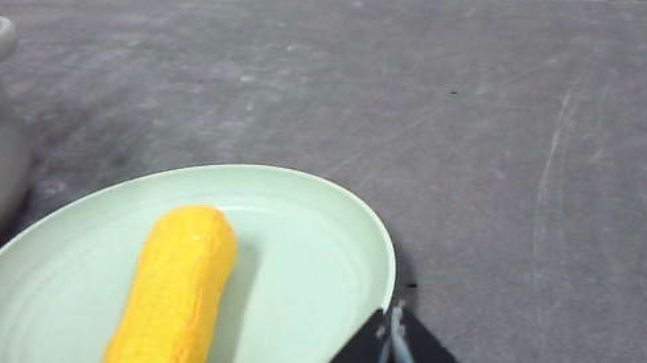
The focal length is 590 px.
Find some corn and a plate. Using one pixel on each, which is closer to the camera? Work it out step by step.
Corn: at (153, 361), depth ≈ 22.7 cm
Plate: at (316, 265), depth ≈ 31.5 cm
Depths: 22.7 < 31.5
Answer: corn
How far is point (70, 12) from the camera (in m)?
0.70
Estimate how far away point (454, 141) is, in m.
0.43
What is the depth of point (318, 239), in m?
0.33
